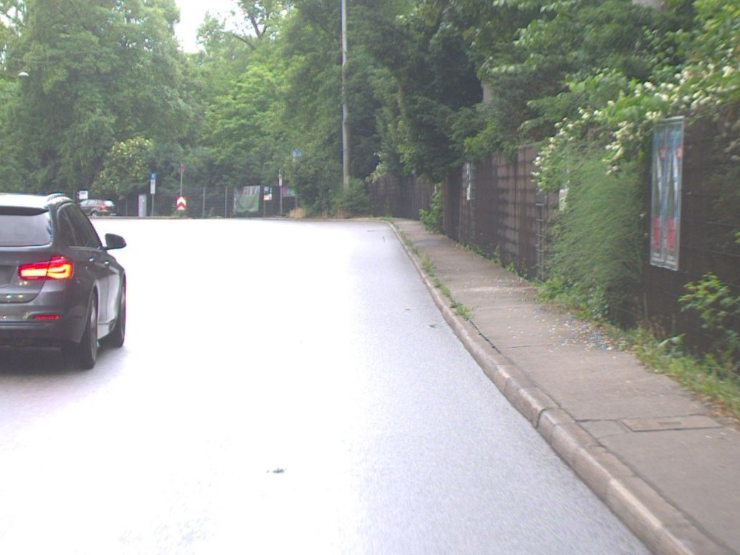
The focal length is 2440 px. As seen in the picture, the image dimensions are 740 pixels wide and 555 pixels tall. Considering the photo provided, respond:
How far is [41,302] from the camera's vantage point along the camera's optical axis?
18705 millimetres

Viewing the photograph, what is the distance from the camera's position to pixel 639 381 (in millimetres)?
17149

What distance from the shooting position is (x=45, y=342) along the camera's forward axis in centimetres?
1866

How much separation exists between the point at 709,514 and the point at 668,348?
776 centimetres

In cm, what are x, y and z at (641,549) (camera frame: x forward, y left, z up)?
(1045, -116, -115)

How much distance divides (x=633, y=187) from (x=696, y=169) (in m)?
2.14

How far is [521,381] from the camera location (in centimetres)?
1845

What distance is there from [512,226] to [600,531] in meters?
32.5

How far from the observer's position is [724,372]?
16195 mm

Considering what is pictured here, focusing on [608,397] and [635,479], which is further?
[608,397]

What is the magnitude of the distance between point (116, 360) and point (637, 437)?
8344 mm

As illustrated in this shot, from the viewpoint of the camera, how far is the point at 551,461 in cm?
1373

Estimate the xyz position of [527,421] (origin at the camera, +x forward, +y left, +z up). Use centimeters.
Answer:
(1601, -103, -94)

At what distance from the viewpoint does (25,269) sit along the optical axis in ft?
61.2

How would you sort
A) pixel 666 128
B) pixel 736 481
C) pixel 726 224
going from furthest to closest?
1. pixel 666 128
2. pixel 726 224
3. pixel 736 481

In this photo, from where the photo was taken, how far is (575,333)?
2231 centimetres

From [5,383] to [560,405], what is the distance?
4.86 meters

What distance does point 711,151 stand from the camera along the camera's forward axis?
18558 millimetres

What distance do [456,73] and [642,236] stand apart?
115 feet

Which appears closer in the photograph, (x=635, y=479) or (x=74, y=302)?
(x=635, y=479)

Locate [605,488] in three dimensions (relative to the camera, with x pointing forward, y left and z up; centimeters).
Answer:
(1256, -121, -107)

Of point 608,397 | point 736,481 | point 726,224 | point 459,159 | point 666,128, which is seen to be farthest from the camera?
point 459,159

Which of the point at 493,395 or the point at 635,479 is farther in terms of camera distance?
the point at 493,395
